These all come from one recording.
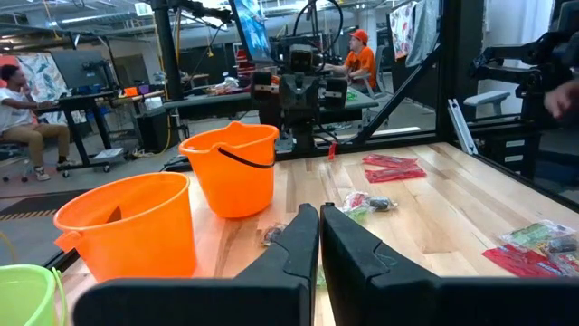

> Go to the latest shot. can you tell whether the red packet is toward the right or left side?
right
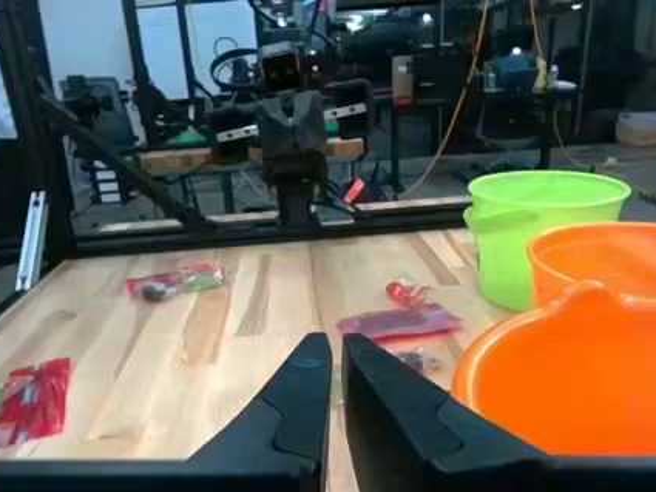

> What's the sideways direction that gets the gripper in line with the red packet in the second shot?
left
